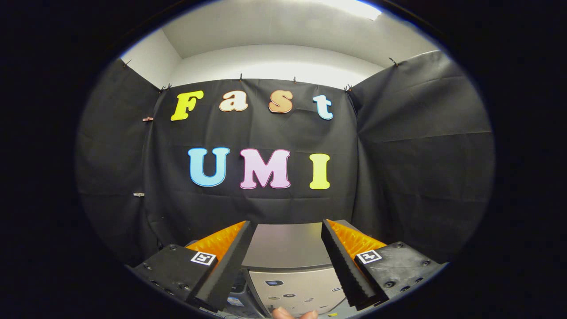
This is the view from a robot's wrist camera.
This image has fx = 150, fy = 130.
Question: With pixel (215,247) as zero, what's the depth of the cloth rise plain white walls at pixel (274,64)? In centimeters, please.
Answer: Roughly 107.0 cm.

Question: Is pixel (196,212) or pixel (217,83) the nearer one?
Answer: I'd say pixel (196,212).

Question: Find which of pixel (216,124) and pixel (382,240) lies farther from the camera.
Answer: Looks like pixel (216,124).

